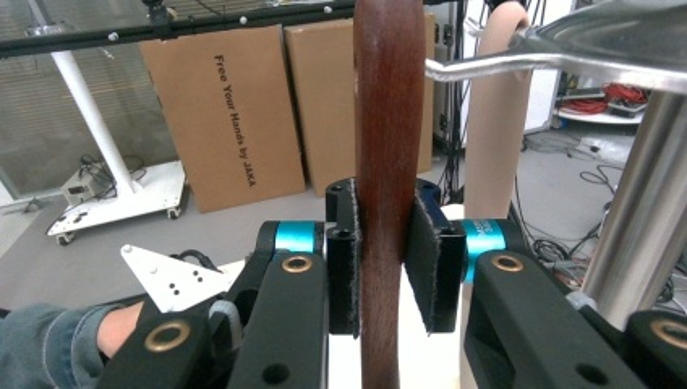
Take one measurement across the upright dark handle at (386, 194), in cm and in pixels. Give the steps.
Real span ≈ 1.5 cm
Edges: (357, 194), (413, 194)
Span in pixels = 413 − 357 = 56 px
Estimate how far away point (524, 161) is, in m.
2.226
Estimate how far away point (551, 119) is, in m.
2.474
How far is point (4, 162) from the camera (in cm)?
224.7
